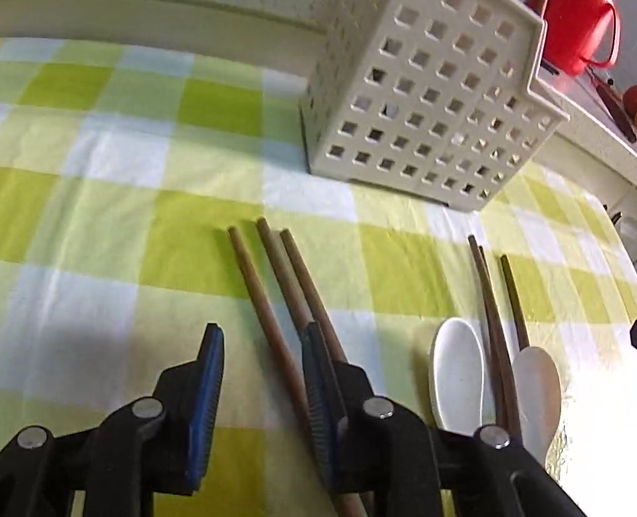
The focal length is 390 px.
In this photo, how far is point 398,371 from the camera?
0.181 metres

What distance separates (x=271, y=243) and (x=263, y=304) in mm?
34

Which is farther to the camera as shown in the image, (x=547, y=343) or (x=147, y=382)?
(x=547, y=343)

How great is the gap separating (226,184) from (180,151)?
0.035 m

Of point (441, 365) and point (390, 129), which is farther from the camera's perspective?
point (390, 129)

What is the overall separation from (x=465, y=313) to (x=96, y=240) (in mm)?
205

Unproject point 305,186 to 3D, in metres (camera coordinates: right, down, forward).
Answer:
(-0.008, -0.043, 0.227)

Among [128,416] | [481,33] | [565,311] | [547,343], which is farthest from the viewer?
[565,311]

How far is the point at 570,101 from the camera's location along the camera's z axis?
1.021 ft

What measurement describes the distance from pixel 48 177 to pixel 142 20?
0.535 feet

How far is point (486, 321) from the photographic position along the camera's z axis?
0.223 meters

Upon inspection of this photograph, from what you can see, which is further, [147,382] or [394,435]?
[147,382]

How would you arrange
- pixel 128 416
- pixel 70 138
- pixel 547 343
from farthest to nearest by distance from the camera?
pixel 547 343
pixel 70 138
pixel 128 416

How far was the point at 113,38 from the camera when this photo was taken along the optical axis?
0.800ft

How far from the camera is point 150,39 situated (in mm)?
252

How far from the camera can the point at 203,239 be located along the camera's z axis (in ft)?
0.592

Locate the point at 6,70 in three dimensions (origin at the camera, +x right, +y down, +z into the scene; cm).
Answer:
(-22.5, -13.9, 19.0)

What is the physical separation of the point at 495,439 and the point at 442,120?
0.179 meters

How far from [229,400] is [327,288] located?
7.5cm

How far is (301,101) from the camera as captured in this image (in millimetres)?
268

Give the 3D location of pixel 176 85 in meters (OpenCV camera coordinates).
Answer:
(-0.098, -0.123, 0.240)

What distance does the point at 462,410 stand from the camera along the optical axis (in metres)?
0.169

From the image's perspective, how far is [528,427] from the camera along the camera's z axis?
0.181m
